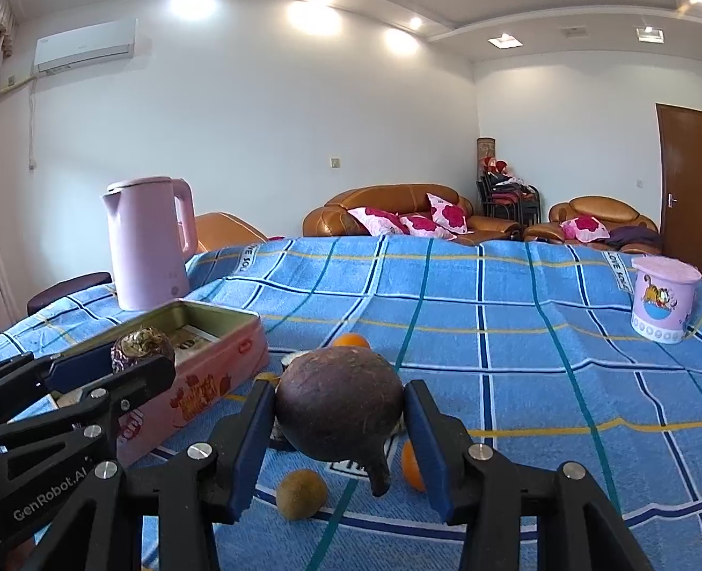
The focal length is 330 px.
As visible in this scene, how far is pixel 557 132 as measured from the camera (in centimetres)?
323.9

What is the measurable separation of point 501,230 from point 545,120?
6.056 ft

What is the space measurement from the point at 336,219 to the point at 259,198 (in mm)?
642

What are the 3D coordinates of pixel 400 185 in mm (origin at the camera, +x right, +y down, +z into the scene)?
(483, -980, 3096)

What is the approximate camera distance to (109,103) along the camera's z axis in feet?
5.262

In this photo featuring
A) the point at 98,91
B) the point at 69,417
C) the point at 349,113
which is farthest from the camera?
the point at 349,113

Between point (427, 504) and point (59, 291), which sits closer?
point (427, 504)

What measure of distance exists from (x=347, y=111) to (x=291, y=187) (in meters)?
0.968

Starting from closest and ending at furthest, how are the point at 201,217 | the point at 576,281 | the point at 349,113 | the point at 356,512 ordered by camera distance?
1. the point at 356,512
2. the point at 576,281
3. the point at 201,217
4. the point at 349,113

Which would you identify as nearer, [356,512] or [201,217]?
[356,512]

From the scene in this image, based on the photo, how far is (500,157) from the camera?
3955mm

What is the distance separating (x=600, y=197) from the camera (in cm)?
285.8

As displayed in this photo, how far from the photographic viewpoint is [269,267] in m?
0.512

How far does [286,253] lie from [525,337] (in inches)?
15.08

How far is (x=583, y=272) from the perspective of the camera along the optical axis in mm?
388

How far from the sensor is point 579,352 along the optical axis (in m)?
0.249

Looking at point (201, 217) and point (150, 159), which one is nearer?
point (201, 217)

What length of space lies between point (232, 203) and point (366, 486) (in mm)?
2505

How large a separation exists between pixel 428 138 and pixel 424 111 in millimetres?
329

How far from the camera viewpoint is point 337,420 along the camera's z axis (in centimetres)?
10.2

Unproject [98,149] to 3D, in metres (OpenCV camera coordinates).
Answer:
(-1.731, -0.977, 1.644)

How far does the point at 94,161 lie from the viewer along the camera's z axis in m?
1.643

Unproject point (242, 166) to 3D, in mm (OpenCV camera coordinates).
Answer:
(-832, -938, 2358)
